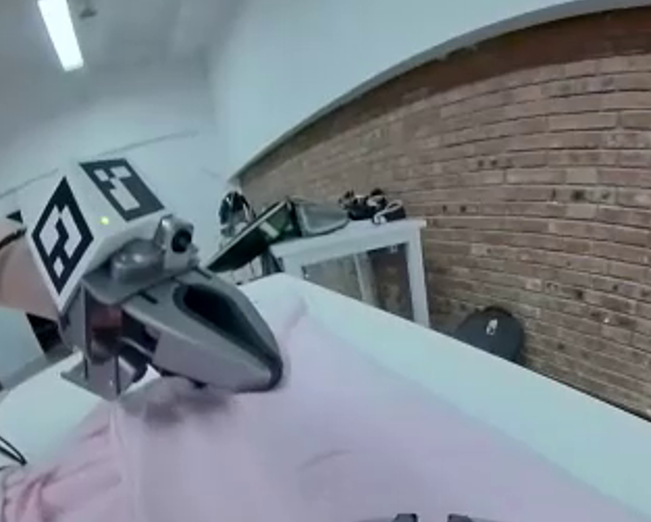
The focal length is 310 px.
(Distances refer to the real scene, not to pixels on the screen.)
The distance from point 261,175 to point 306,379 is 342 cm.
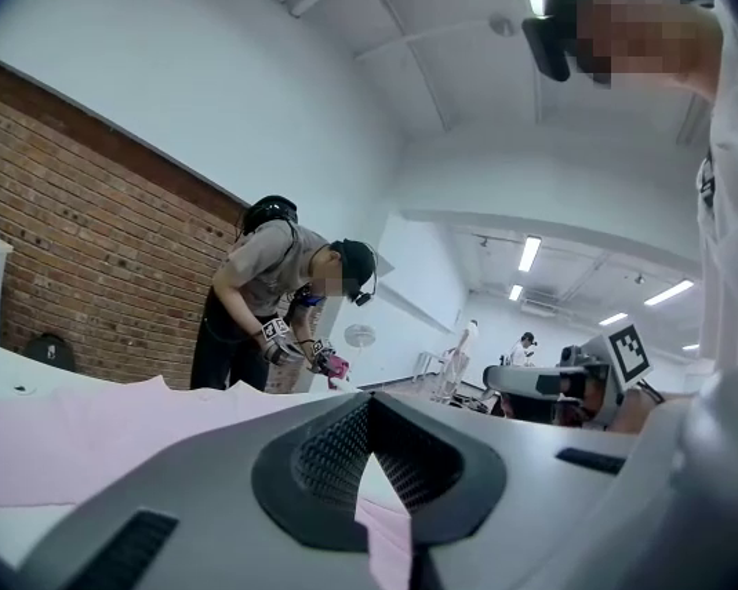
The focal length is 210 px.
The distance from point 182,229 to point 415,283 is 275 cm.
